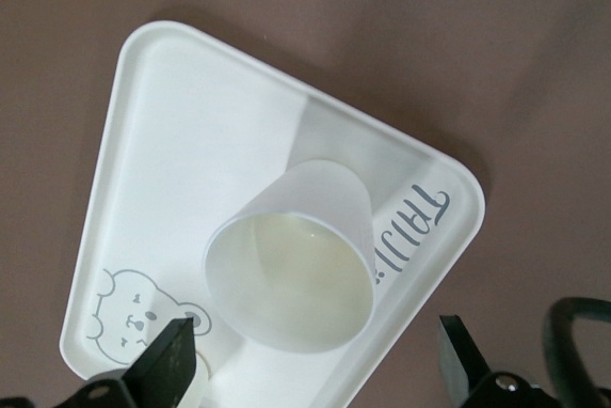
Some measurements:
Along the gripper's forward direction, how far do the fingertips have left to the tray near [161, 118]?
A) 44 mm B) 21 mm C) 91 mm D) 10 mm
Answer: C)
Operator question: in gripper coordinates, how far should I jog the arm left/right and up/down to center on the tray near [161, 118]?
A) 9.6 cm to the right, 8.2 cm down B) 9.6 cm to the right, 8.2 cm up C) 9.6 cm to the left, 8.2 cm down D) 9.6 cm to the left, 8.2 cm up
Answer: D)
